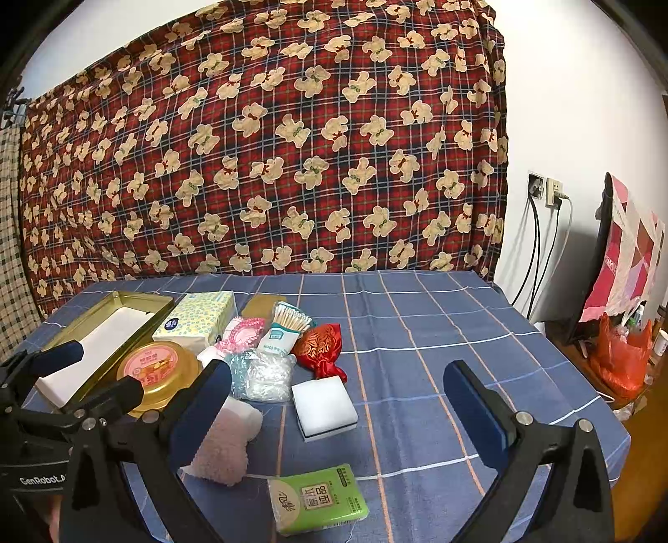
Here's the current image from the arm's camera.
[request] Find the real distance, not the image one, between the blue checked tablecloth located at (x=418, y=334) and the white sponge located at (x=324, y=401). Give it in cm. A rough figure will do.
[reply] 21
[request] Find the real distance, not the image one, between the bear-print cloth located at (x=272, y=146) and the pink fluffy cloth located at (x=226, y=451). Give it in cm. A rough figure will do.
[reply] 53
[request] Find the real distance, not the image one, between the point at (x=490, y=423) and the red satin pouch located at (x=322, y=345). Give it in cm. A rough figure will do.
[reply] 26
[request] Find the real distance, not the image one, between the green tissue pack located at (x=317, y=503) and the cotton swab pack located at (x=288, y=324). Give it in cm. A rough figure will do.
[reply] 23
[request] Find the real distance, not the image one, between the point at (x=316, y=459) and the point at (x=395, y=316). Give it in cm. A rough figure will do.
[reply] 29
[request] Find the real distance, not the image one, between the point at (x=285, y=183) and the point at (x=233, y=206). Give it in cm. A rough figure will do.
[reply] 13
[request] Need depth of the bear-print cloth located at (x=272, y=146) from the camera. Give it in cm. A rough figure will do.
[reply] 47
